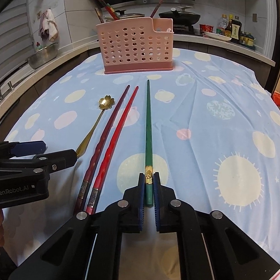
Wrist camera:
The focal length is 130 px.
Q1. what is distance of pixel column 213, row 172 to the camera
A1. ~12.0 centimeters.

Q2. I'd like the distance from the camera to the green chopstick located at column 148, row 129.
A2. ~16.6 centimeters.

Q3. Which sits closer to the camera, the dark red chopstick located at column 108, row 129 or the pink perforated holder located at column 135, row 44, in this frame?
A3. The dark red chopstick.

Q4. Tell me which of pixel column 153, row 31 and pixel column 234, row 166 sits nearer to the lens.
A4. Pixel column 234, row 166.

Q5. Please give distance of the green chopstick located at column 148, row 129 from pixel column 81, row 104.
A5. ~14.7 centimeters.

